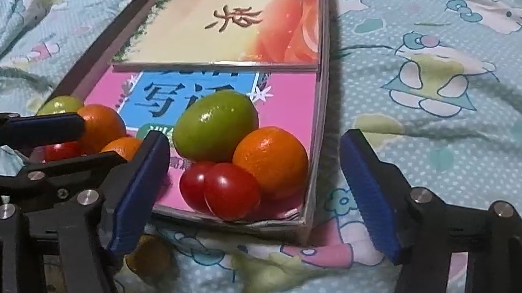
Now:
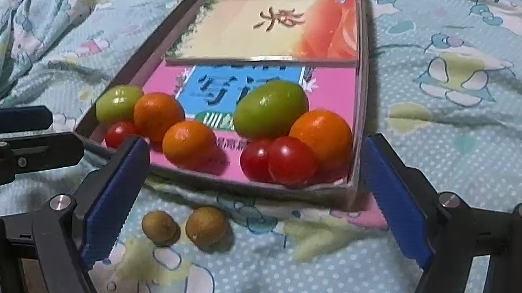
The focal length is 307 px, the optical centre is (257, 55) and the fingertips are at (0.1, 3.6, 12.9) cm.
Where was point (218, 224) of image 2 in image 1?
[160, 255]
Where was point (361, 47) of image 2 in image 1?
[323, 48]
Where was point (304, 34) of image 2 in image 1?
[260, 35]
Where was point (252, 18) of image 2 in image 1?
[205, 18]
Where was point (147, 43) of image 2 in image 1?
[92, 47]
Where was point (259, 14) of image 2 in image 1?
[212, 13]
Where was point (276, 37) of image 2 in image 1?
[229, 38]
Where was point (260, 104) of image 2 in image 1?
[200, 121]
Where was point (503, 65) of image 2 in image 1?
[484, 68]
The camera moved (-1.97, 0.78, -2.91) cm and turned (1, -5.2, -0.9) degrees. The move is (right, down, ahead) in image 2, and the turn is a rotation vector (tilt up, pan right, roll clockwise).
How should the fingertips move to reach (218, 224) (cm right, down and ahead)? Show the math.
Same point in image 1: (160, 255)
Lens distortion: too large to triangulate
Depth by eye ≈ 16.8 cm
Right of the camera ≈ -2.4 cm
Down from the camera ≈ 10.5 cm
From the fingertips = (right, down, depth) − fingertips = (-2.4, 10.5, 16.8) − (0.1, 3.6, 12.9) = (-2.5, 6.9, 3.9) cm
Between the fingers? no
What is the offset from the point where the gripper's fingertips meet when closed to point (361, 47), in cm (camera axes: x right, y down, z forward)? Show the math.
Same point in image 1: (323, 48)
Lens distortion: small
With the camera's turn undone = (323, 48) rotated by (-1, 5.2, 0.9) degrees = (353, 55)
Parallax in x = 353 − 361 = -8 px, too small to triangulate
Depth by eye ≈ 27.1 cm
Right of the camera ≈ 9.6 cm
Down from the camera ≈ -0.7 cm
From the fingertips = (right, down, depth) − fingertips = (9.6, -0.7, 27.1) − (0.1, 3.6, 12.9) = (9.5, -4.3, 14.2) cm
Between the fingers? no
